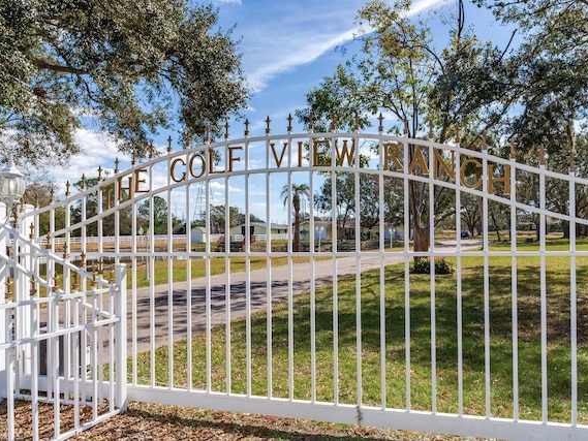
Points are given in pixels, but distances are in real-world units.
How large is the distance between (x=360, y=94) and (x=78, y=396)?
39.9 feet

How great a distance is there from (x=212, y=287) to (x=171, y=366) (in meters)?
10.1

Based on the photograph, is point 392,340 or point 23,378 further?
point 392,340

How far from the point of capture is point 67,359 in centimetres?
396

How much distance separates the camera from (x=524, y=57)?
9541mm

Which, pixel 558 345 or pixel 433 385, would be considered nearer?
pixel 433 385

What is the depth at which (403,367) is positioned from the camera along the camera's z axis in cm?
599

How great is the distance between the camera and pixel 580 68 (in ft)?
31.0

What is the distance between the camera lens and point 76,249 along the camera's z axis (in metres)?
22.6

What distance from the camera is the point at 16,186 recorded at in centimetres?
435

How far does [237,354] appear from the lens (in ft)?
22.0

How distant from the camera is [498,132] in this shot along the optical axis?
10.7 metres

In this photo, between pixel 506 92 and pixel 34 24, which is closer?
pixel 34 24

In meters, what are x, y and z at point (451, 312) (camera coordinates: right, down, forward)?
(3.23, 1.89, 9.13)

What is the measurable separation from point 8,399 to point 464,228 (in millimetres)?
77374

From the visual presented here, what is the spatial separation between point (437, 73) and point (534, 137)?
133 inches

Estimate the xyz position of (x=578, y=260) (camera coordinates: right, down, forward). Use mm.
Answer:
(12536, 1779, 19578)

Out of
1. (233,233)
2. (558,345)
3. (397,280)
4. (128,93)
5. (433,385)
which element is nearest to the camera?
(433,385)

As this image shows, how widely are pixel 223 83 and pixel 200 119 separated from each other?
102 cm

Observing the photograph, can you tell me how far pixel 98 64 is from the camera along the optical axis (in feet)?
30.1

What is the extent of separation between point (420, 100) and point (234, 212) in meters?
14.1

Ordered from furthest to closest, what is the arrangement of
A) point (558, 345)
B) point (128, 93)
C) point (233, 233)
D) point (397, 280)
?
point (233, 233) > point (397, 280) > point (128, 93) > point (558, 345)

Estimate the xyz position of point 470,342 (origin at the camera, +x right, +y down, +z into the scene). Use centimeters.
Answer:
(278, 192, 697)
